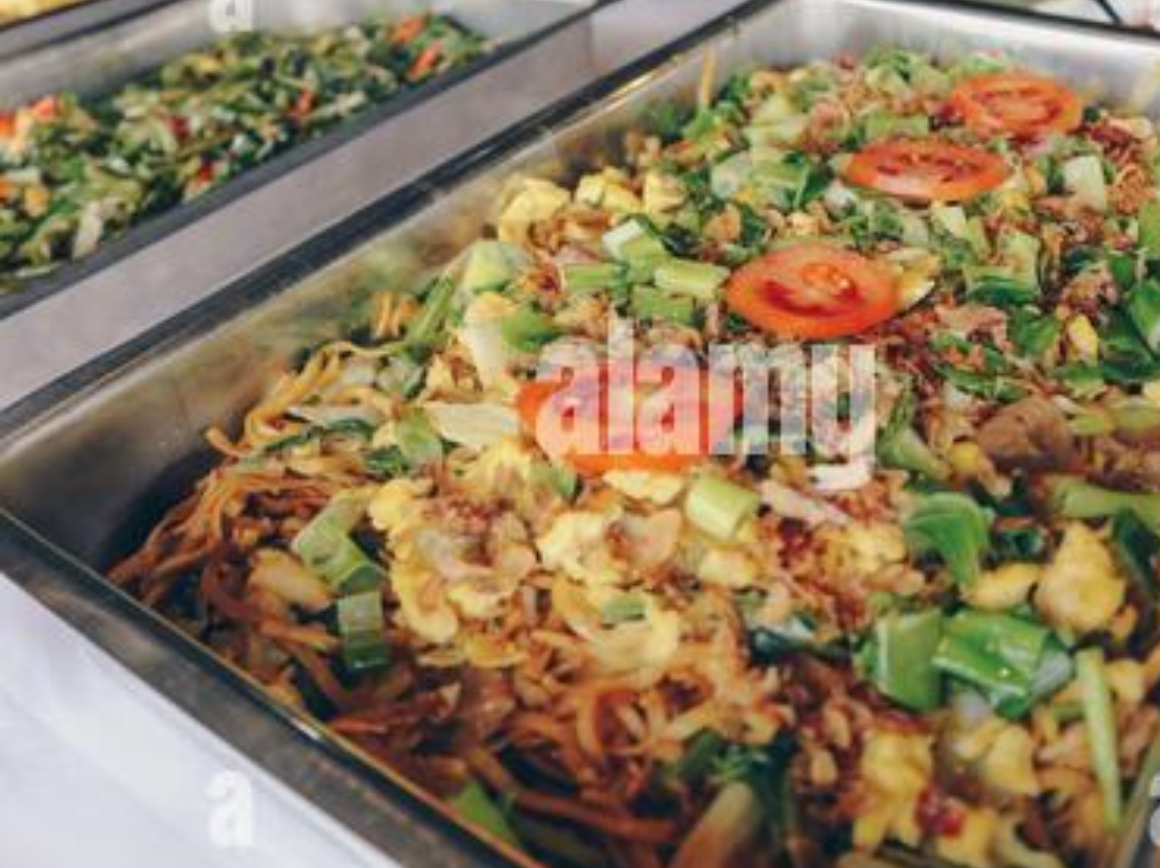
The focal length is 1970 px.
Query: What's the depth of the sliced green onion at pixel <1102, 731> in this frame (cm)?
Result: approx. 45.1 cm
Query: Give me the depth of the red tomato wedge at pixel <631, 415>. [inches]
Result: approx. 20.4 in
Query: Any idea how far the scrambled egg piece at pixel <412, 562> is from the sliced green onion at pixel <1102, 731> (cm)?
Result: approx. 17.8 cm
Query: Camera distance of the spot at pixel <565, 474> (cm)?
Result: approx. 51.4 cm
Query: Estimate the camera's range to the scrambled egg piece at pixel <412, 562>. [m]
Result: approx. 0.503 m
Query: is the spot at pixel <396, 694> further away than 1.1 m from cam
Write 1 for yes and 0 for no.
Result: 0
